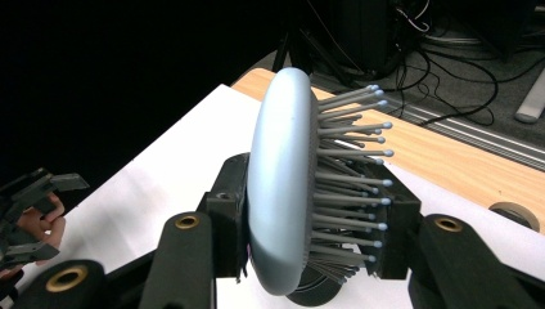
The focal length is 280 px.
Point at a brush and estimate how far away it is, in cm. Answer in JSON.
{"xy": [297, 186], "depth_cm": 7.1}
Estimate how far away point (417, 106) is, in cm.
130.2
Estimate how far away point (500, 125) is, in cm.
112.8
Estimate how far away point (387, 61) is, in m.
1.38
